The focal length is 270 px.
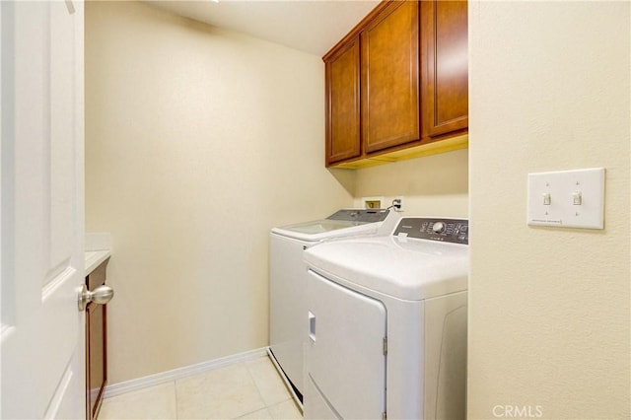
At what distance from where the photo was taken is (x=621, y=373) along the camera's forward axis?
473mm

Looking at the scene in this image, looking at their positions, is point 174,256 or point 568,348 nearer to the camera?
point 568,348

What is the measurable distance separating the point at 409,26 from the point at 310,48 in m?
0.93

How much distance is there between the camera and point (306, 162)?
224 cm

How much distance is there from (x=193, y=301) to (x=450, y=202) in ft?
5.98

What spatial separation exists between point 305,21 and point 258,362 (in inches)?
97.2

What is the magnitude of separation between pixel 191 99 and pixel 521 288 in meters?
2.03

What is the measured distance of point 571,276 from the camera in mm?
528

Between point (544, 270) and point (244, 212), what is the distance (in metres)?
1.78

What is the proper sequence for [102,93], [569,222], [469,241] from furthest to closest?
[102,93] → [469,241] → [569,222]

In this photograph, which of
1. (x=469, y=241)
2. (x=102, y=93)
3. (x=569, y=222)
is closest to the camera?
(x=569, y=222)

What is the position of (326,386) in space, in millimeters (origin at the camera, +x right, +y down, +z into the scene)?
(46, 720, 1080)

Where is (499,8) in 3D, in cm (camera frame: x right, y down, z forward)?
(44, -49, 64)

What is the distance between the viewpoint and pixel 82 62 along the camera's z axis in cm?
69

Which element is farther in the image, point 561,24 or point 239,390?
point 239,390

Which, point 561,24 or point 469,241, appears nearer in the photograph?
point 561,24

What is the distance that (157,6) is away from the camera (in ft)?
5.61

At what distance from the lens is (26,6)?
1.26 ft

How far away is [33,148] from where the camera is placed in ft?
1.32

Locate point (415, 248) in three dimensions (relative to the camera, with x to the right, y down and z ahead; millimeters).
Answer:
(474, 184, 1258)

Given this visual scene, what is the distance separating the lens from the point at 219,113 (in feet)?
6.27

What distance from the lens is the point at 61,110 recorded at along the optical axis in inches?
21.2

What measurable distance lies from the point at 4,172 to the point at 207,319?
181 centimetres
